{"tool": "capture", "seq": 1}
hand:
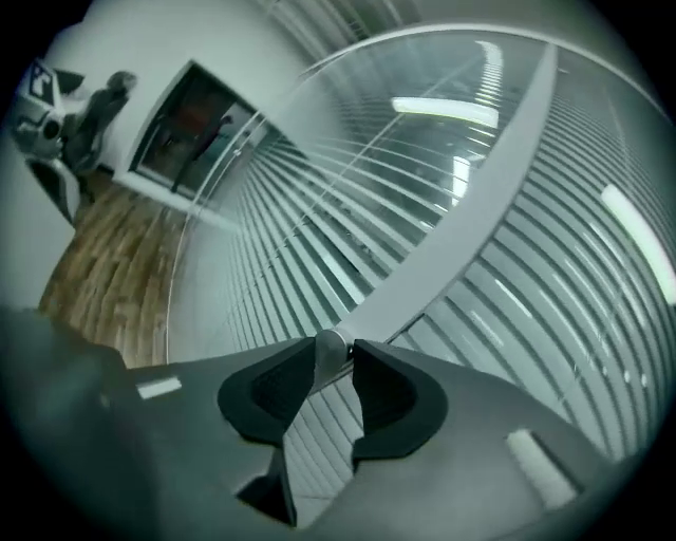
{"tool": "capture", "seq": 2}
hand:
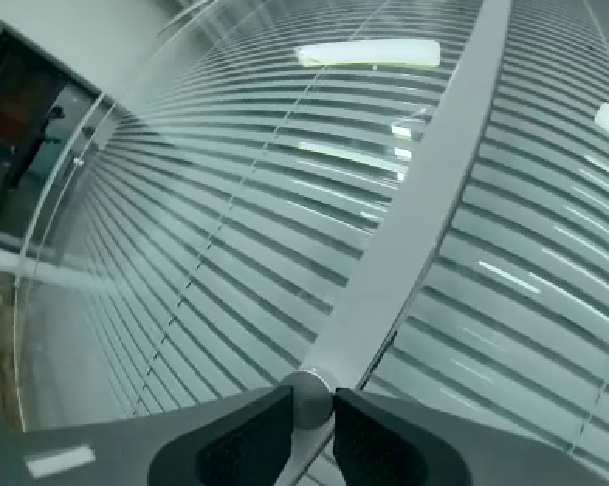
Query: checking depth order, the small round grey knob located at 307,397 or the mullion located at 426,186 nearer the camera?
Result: small round grey knob
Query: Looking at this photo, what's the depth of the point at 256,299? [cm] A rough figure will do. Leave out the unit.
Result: 19
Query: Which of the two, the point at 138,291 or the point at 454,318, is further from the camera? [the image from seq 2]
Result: point at 138,291
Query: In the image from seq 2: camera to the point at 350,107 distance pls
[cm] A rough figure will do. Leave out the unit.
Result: 23
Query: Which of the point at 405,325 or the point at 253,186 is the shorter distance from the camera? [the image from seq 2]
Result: point at 405,325
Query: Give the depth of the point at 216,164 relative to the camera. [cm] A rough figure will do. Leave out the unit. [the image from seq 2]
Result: 28
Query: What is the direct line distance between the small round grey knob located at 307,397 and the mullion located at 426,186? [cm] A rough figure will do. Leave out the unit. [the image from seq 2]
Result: 14
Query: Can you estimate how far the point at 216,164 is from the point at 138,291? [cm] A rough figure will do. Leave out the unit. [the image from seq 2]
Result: 19
